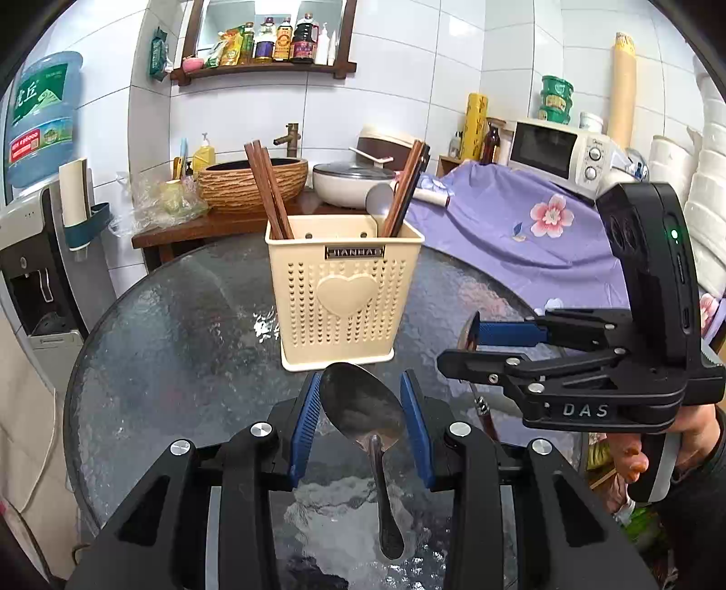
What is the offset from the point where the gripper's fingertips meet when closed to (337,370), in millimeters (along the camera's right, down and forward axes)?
(-12, -3, 4)

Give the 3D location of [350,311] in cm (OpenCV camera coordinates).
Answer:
(-1.2, 0.6, 27.4)

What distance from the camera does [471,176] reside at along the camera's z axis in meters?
1.035

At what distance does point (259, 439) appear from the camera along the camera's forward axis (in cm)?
7.3

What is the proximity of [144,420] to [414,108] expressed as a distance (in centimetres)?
145.6

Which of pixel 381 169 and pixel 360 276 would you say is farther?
pixel 381 169

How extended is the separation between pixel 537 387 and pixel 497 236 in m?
0.825

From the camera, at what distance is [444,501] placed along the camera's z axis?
0.191 metres

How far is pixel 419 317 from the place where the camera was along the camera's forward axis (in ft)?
1.368

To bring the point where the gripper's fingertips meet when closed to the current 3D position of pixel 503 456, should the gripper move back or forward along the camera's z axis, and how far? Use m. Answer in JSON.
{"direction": "back", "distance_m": 0.064}

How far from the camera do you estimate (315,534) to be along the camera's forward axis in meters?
0.161

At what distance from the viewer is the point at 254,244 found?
588mm

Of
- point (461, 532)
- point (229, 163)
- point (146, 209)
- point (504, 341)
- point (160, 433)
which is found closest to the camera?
point (461, 532)

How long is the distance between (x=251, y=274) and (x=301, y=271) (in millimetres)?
284

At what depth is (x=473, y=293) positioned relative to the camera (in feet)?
1.629

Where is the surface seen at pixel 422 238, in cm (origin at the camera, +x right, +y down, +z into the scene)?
(5.6, -6.3, 25.0)

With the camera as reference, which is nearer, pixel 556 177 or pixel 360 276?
pixel 360 276

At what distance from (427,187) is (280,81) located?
0.775m

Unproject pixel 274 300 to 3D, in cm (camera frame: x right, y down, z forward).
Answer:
(-13.8, -0.7, 41.9)

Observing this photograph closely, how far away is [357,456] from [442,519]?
0.098m

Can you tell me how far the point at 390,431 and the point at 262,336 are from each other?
273mm

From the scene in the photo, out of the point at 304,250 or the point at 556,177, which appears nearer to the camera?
the point at 304,250

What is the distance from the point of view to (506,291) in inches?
20.39

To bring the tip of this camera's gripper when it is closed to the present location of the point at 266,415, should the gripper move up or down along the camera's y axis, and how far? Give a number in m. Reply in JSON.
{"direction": "down", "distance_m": 0.075}

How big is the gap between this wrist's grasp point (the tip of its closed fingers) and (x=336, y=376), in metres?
0.013

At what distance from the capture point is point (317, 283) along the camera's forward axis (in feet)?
0.808

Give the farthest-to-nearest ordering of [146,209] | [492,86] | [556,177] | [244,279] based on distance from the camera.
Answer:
[492,86]
[556,177]
[146,209]
[244,279]
